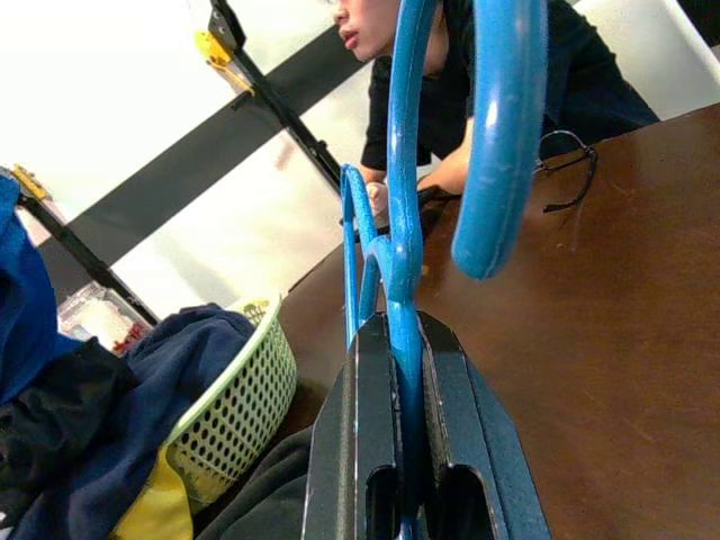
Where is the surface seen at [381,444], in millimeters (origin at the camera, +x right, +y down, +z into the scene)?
(3, 26, 66)

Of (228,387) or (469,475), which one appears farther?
(228,387)

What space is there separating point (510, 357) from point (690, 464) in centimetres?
12.5

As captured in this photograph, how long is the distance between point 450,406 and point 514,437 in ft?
0.04

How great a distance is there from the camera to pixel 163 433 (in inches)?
13.14

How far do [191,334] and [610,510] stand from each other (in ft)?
1.11

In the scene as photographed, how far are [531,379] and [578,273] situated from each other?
0.10 m

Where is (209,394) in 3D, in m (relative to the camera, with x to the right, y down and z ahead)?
(-0.116, 0.100, 0.352)

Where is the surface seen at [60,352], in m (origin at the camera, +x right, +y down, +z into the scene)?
(-0.236, 0.069, 0.360)

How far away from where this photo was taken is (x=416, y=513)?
76mm

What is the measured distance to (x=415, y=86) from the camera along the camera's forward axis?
0.329 feet

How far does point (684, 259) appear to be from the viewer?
25.7 cm

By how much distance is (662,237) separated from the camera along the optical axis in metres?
0.28

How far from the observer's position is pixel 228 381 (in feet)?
1.19

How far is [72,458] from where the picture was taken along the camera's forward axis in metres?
0.32

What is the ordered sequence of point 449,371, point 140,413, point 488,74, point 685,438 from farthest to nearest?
point 140,413
point 685,438
point 449,371
point 488,74

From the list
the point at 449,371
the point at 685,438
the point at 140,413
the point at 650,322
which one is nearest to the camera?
the point at 449,371

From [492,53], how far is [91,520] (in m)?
0.36

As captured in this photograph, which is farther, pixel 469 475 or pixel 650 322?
pixel 650 322

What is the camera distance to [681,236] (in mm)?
274

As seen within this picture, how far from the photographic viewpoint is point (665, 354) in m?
0.21

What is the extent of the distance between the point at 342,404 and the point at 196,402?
0.31m

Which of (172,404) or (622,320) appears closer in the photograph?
(622,320)
